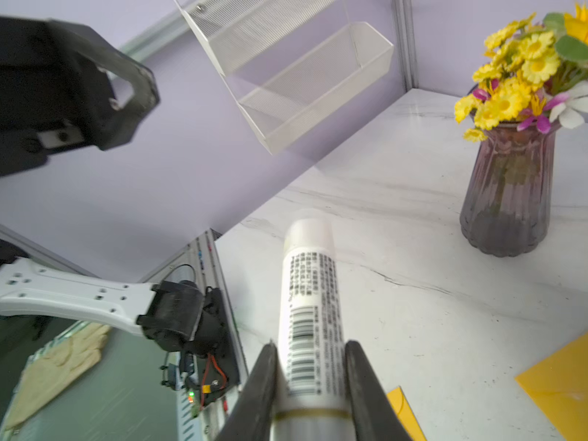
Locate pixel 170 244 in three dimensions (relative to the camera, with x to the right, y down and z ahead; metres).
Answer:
(-0.340, 0.060, 0.710)

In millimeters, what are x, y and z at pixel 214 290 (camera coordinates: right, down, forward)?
(-172, 142, 559)

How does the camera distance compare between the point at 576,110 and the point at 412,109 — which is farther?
the point at 412,109

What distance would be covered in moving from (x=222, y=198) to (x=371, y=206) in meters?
0.41

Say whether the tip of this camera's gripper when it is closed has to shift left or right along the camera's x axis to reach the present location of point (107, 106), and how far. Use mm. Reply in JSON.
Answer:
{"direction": "left", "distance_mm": 127}

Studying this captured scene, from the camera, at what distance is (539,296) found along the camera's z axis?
296 millimetres

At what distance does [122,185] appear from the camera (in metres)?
0.59

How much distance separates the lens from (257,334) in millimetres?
451

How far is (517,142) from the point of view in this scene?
0.755 ft

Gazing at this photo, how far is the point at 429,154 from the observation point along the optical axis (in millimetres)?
523

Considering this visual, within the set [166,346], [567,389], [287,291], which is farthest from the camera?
[166,346]

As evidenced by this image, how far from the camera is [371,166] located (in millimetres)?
586

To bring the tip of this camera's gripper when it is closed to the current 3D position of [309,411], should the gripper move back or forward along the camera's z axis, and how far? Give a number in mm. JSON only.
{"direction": "back", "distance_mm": 30}

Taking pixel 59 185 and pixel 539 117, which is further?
pixel 59 185

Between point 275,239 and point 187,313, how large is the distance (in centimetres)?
24.3

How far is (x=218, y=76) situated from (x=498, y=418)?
0.69 metres

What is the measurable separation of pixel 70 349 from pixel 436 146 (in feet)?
3.23

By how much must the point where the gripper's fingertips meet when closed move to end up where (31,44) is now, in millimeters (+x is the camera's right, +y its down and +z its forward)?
(-150, -139, 47)

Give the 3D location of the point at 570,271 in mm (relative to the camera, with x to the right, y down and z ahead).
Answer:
(354, 60, 295)

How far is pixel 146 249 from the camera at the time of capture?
2.266 feet

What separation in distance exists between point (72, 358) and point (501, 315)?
0.88m

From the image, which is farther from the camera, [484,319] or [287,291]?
[484,319]

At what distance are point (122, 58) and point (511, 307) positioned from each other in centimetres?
44.4

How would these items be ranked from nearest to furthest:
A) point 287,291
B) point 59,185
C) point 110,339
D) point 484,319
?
1. point 287,291
2. point 484,319
3. point 59,185
4. point 110,339

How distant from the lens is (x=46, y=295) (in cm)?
36.4

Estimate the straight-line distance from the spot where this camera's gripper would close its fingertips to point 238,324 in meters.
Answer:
0.43

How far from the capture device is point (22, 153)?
0.14 meters
